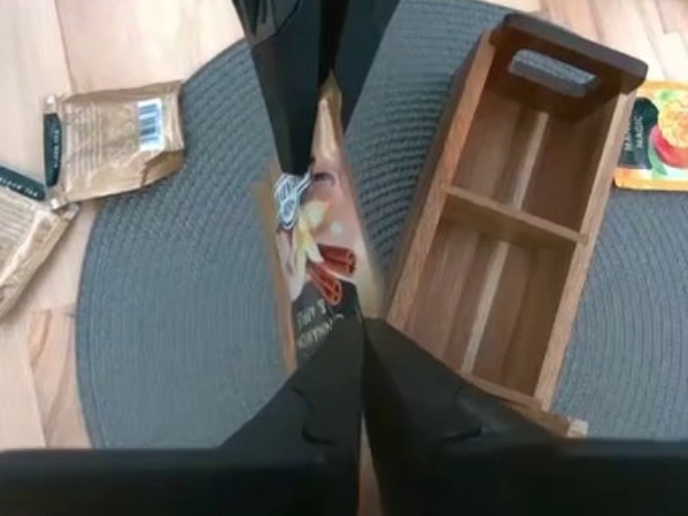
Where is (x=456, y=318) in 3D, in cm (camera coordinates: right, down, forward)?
(5.7, 3.1, 27.2)

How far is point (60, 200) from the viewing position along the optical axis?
0.835 feet

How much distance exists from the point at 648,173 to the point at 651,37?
87 mm

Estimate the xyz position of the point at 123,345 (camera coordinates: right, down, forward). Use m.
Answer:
(-0.112, 0.044, 0.259)

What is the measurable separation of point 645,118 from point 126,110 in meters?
0.29

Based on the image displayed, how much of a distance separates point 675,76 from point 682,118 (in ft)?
0.10

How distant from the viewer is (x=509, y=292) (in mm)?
276

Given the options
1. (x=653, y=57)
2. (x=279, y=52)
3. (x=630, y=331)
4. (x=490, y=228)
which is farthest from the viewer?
(x=653, y=57)

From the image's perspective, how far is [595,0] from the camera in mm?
317

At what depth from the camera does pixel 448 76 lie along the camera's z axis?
298 mm

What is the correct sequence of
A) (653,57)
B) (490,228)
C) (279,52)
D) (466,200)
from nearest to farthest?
(279,52) < (466,200) < (490,228) < (653,57)

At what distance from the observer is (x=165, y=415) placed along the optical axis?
0.26 meters

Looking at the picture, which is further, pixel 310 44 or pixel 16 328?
pixel 16 328

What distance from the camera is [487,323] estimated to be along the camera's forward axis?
0.27 m

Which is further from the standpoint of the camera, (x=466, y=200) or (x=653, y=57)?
(x=653, y=57)

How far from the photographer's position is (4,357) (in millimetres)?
252

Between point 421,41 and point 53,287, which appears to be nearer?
point 53,287

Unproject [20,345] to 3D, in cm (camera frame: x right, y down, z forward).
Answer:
(-16.3, 4.4, 25.4)

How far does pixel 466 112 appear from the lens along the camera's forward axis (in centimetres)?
24.4

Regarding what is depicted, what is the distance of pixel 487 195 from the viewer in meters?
0.28

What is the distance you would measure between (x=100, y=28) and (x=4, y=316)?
16.3 cm

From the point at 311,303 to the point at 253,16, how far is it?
77mm

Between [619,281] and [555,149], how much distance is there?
81 mm
